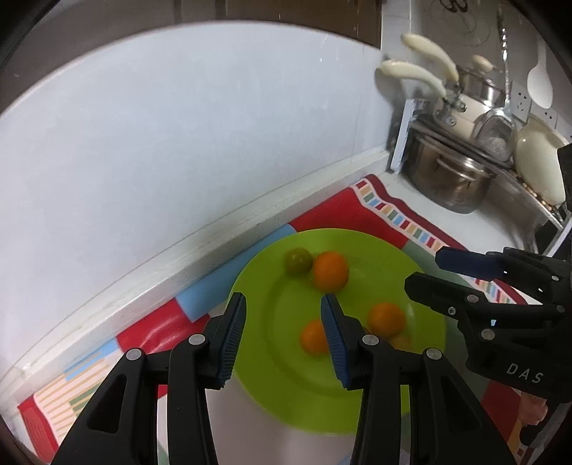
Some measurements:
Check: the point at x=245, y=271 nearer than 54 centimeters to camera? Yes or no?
yes

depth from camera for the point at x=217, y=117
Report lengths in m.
0.152 meters

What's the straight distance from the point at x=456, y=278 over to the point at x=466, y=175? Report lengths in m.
0.181 meters

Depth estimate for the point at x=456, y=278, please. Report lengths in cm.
22.8 centimeters

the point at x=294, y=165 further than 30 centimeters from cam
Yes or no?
no

